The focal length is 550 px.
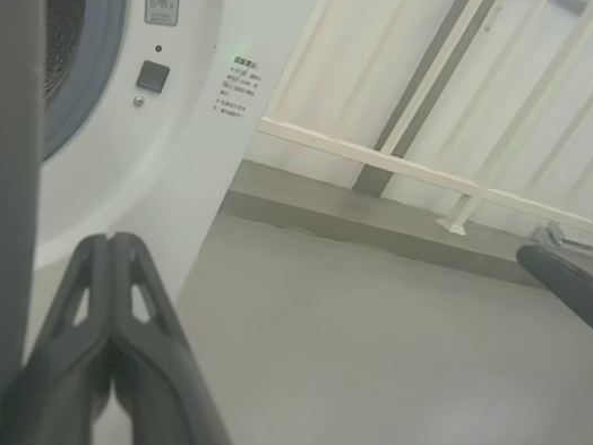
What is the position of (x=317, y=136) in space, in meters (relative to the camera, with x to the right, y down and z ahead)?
(0.053, -0.232, 1.578)

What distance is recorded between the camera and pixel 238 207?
57.96 inches

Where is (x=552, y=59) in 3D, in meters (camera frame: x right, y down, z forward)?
(0.689, -0.456, 1.768)

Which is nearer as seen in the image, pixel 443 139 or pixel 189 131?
pixel 189 131

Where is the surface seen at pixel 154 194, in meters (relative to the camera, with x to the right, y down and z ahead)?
(-0.114, -0.022, 0.449)

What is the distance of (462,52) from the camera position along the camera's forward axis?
5.456ft

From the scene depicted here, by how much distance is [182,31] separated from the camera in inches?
16.04

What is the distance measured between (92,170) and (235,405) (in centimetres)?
54.2

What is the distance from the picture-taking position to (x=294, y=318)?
46.54 inches

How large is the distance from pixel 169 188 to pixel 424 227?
1.490 meters

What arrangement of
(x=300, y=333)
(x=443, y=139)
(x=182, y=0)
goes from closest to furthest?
(x=182, y=0)
(x=300, y=333)
(x=443, y=139)

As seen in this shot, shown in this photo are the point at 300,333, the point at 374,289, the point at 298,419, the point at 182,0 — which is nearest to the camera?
the point at 182,0

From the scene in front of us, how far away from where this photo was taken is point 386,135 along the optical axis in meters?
1.737

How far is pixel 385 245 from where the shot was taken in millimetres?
1745

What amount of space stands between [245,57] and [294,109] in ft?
3.899

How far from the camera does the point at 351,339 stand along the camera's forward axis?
1.220 m

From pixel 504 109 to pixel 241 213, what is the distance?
840 millimetres

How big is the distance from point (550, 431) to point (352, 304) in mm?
428

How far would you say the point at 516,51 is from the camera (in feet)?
5.641

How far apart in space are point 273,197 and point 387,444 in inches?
28.80

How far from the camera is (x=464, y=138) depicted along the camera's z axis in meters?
1.826

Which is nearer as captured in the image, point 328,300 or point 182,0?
point 182,0

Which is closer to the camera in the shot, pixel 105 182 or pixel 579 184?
pixel 105 182
